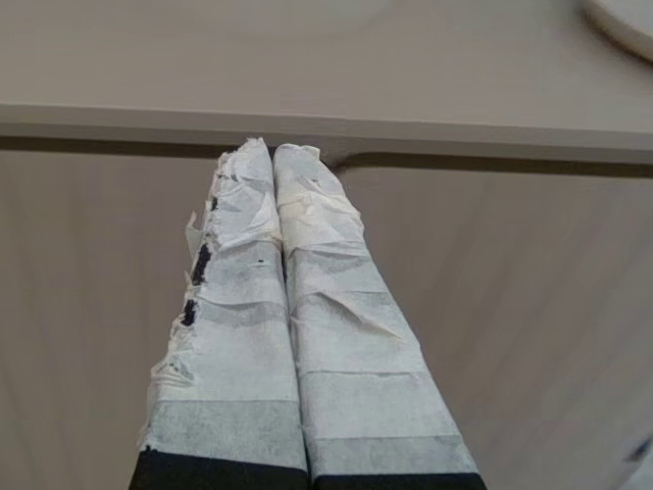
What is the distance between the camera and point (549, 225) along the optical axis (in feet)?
1.681

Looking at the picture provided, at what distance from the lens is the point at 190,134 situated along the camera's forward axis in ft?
1.368

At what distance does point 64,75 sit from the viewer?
0.411 m

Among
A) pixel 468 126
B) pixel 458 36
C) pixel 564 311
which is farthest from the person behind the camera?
pixel 564 311

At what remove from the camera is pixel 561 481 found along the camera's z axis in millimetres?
852

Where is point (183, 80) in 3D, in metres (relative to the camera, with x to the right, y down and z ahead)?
(-0.094, -0.108, 0.428)

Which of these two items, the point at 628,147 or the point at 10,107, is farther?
the point at 628,147

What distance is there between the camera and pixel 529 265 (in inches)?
21.42

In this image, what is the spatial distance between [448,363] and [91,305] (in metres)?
0.323

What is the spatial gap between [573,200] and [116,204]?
31.8 centimetres

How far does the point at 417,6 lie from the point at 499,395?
1.239ft

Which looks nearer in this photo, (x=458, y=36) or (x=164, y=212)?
(x=164, y=212)

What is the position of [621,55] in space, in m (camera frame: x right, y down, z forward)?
(0.214, -0.140, 0.525)

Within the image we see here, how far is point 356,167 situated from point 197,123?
111mm

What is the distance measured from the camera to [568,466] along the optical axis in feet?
2.703

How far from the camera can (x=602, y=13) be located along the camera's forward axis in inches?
20.62

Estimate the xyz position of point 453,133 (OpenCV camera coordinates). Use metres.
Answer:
(0.080, -0.072, 0.444)

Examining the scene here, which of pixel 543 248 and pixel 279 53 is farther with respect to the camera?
pixel 543 248

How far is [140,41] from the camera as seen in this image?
45.0cm

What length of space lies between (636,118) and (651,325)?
0.726ft

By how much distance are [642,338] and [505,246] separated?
0.639ft

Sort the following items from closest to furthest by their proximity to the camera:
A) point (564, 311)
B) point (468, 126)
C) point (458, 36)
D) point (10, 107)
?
point (10, 107), point (468, 126), point (458, 36), point (564, 311)

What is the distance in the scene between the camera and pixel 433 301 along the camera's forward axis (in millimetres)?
566
